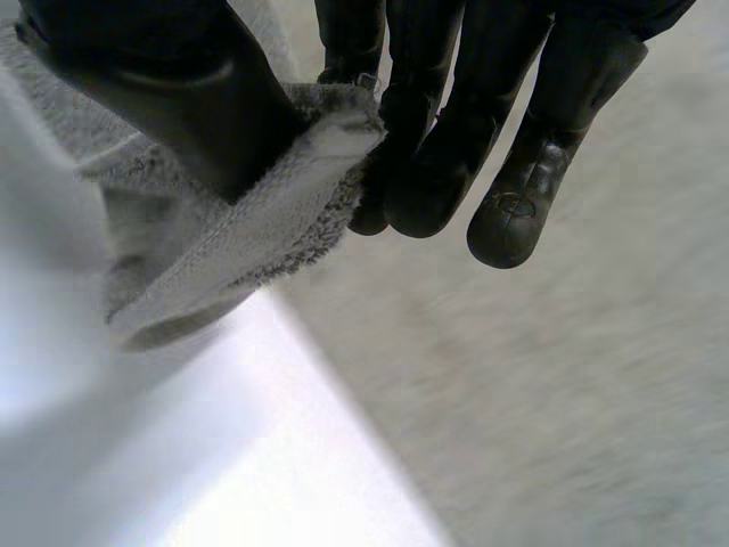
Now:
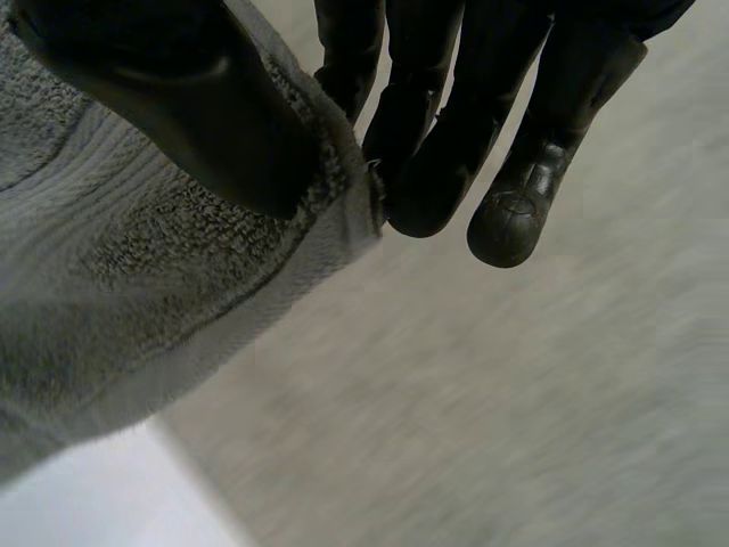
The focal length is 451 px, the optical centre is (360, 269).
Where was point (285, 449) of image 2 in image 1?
[448, 394]
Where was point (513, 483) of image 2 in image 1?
[710, 456]
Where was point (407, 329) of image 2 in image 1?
[588, 278]
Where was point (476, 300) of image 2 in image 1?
[675, 246]
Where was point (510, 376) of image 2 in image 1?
[715, 335]
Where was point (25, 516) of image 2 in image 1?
[241, 426]
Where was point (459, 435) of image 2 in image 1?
[644, 396]
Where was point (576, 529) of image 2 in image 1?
out of view
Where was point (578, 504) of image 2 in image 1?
out of view
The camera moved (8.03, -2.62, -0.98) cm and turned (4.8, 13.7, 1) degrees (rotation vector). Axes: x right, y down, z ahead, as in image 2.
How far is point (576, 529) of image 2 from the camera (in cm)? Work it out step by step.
Same point in image 1: out of view, so can't triangulate
Depth ≈ 60.7 cm
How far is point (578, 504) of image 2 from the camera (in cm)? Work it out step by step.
Same point in image 1: out of view, so can't triangulate
Depth ≈ 60.7 cm
